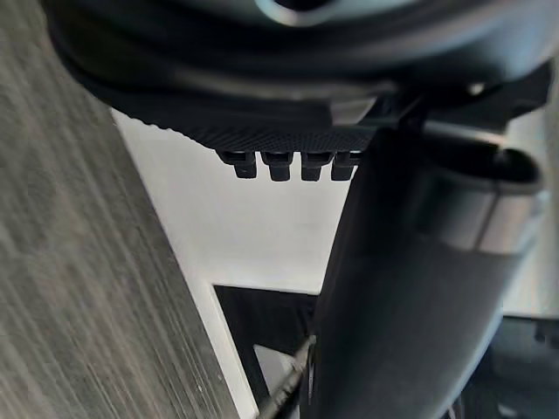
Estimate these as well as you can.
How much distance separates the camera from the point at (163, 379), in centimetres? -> ~70.0 cm.
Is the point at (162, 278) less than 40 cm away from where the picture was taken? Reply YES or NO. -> NO.
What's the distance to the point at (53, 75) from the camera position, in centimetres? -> ~53.2 cm.
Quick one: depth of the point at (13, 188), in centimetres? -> ~48.0 cm.
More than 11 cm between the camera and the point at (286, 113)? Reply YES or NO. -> NO.
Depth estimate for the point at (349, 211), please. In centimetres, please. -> ~6.0 cm.
